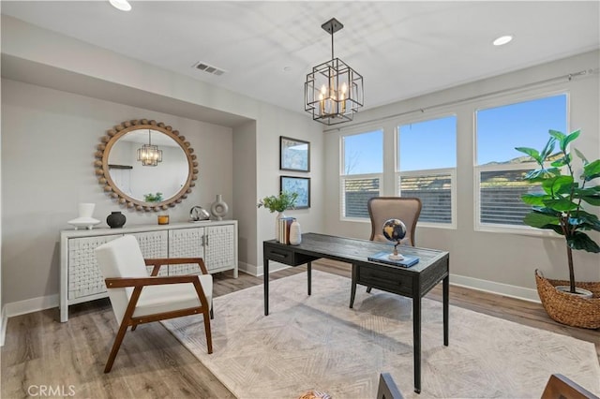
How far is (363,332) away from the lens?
2275mm

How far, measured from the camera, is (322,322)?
246cm

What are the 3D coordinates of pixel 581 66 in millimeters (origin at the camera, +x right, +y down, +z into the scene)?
(2989, -1407, 2727)

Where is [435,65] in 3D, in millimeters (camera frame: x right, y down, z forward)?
(1585, -1574, 3006)

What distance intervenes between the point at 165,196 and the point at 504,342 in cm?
412

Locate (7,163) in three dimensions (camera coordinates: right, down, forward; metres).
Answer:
(-2.98, -0.37, 2.62)

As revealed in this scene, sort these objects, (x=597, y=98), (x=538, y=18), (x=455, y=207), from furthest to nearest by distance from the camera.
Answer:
(x=455, y=207)
(x=597, y=98)
(x=538, y=18)

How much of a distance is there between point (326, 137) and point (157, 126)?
2966 mm

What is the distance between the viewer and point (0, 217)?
7.87ft

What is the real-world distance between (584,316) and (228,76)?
4438 millimetres

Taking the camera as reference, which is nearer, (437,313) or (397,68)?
(437,313)

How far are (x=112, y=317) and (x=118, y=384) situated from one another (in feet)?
3.84

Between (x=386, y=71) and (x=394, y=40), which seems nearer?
(x=394, y=40)

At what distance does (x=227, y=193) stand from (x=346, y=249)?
2.75 meters

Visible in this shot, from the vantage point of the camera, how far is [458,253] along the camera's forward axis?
11.6ft

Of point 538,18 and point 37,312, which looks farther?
point 37,312

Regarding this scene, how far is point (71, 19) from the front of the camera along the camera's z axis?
220cm

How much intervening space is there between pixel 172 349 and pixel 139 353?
24 centimetres

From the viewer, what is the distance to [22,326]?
7.80 feet

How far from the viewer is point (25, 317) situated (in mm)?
2559

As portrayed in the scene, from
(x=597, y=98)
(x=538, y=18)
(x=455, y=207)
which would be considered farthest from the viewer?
(x=455, y=207)

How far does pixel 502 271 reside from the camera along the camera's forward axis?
317 centimetres

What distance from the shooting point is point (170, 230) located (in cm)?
322
